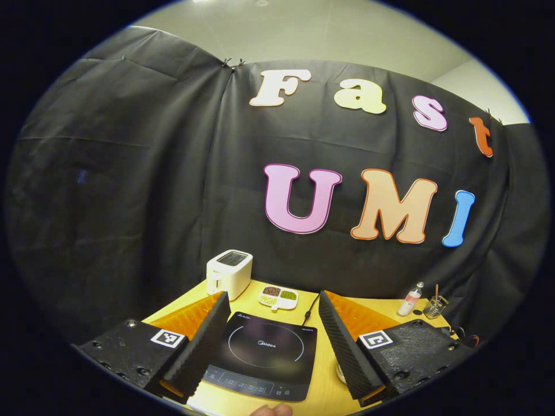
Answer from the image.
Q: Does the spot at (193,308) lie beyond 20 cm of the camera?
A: no
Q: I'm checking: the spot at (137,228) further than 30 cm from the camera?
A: yes
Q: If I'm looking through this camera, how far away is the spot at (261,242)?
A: 79.0 cm
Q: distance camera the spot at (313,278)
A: 74.8 cm
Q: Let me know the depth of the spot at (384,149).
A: 60.8 cm
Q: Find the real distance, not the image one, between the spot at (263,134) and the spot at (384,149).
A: 51.5 cm
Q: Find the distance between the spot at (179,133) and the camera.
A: 66.1 cm
